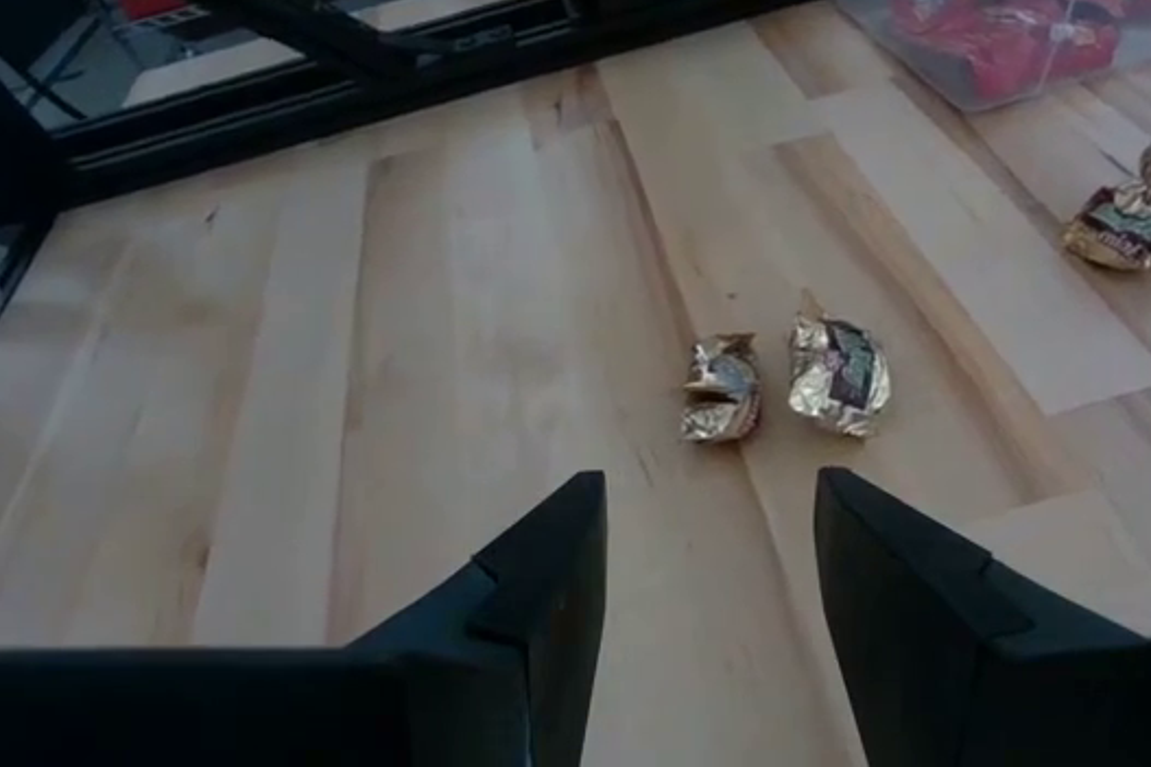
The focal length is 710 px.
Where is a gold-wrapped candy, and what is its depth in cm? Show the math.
Position in the image: (724, 383)
Edge pixels: (720, 335), (720, 440)
Apparent span = 440 - 335 = 105 px
Real span ~ 3.5 cm
Distance from the camera = focal length * real span / apparent span = 710 * 3.5 / 105 = 23.7 cm
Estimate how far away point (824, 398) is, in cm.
21.8
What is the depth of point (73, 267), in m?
0.379
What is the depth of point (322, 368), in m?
0.292
